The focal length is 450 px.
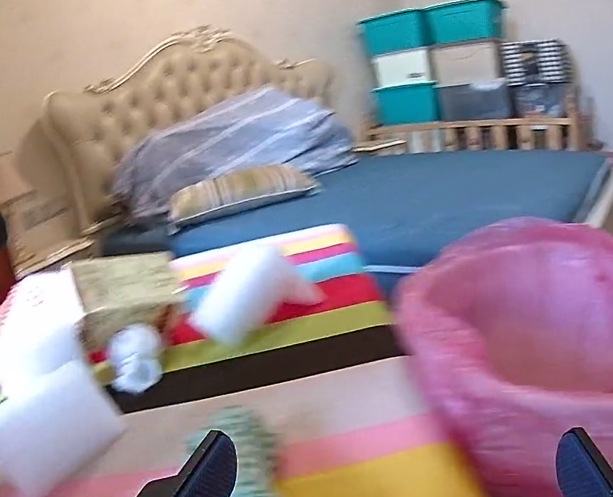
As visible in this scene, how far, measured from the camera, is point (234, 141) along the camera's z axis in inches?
82.33

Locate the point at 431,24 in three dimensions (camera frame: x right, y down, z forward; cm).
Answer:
(88.5, -181.2, 314.5)

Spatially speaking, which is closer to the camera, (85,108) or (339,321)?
(339,321)

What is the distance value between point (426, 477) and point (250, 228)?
1.21 meters

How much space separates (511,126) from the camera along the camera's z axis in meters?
2.96

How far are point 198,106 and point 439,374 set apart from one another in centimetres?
253.8

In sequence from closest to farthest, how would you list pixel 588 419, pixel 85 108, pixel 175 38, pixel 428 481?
pixel 588 419 → pixel 428 481 → pixel 85 108 → pixel 175 38

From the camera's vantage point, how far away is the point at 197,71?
2.46 meters

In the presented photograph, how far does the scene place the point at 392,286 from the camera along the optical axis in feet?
3.13

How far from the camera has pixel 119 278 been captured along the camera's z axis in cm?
32.9

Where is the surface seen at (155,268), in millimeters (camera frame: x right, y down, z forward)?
(-126, 13, 359)

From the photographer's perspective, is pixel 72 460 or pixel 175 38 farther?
pixel 175 38

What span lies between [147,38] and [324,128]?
46.97 inches

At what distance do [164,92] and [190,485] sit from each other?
2.55 meters

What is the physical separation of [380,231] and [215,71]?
199.4 centimetres

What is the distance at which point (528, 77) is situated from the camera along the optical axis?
277.7cm

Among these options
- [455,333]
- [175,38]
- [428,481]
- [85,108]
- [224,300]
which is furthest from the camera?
[175,38]

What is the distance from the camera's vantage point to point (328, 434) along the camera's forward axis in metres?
0.22

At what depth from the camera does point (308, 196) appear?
5.464ft

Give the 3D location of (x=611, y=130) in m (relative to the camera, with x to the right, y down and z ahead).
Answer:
(2.525, -1.138, 3.118)

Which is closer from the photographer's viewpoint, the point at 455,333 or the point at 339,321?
the point at 455,333

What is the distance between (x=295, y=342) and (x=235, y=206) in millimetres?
1310

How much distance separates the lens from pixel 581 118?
2820 millimetres
